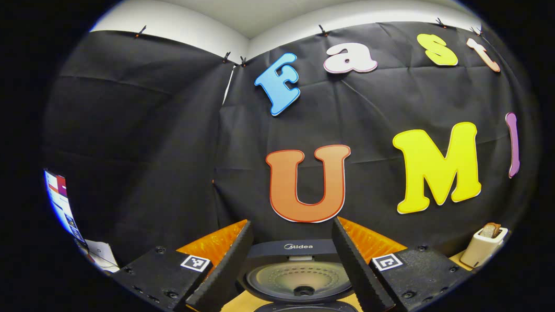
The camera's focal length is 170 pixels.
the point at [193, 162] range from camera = 65.7 cm.
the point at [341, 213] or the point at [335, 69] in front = The point at [341, 213].
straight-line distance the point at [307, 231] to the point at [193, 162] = 55.0 cm.
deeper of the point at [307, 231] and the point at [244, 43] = The point at [244, 43].
